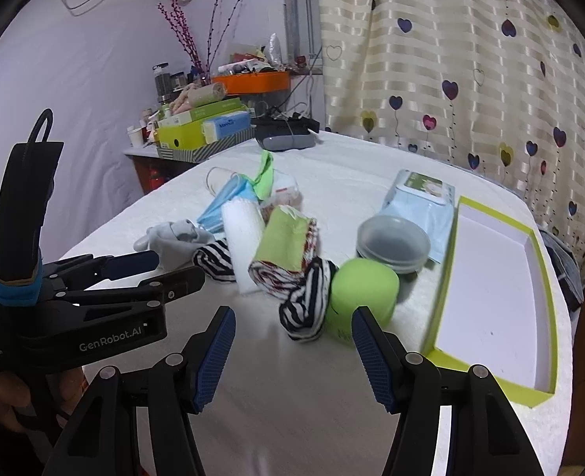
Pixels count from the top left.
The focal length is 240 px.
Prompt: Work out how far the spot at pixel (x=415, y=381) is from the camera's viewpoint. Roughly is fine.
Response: 0.06 m

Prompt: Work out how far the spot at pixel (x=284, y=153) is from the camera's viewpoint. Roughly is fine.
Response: 0.54 m

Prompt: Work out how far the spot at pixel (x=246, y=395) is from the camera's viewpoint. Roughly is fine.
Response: 0.16 m

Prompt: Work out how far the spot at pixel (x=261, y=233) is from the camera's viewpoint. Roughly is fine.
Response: 0.24 m

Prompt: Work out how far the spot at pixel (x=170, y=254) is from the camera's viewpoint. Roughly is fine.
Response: 0.25 m

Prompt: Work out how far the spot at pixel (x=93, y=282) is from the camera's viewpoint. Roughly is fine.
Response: 0.14 m

